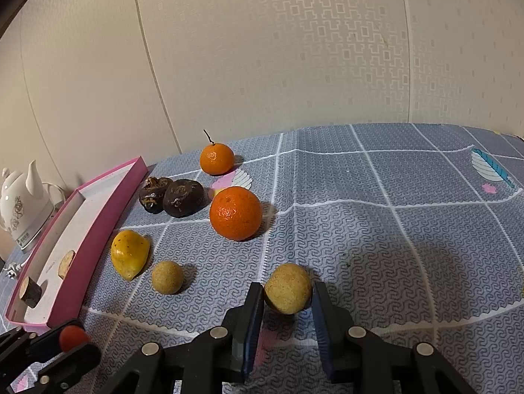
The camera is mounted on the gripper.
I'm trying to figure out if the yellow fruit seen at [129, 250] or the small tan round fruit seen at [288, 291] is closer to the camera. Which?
small tan round fruit
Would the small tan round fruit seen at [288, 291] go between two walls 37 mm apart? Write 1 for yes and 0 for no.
1
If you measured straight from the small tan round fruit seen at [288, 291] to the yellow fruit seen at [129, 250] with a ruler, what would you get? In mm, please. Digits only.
137
